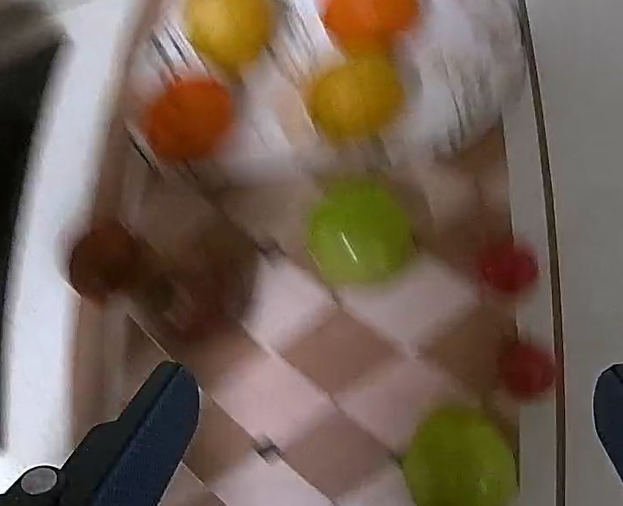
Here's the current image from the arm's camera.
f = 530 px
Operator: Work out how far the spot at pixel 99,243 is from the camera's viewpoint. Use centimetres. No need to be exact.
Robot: 33 cm
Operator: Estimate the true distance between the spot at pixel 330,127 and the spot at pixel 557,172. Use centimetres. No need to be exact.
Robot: 13 cm
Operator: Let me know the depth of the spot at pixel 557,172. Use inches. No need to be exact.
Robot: 11 in
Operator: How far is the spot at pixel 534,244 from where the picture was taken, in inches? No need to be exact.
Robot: 11 in
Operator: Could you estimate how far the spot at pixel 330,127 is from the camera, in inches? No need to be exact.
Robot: 11 in
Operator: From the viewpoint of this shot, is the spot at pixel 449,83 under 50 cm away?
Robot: yes
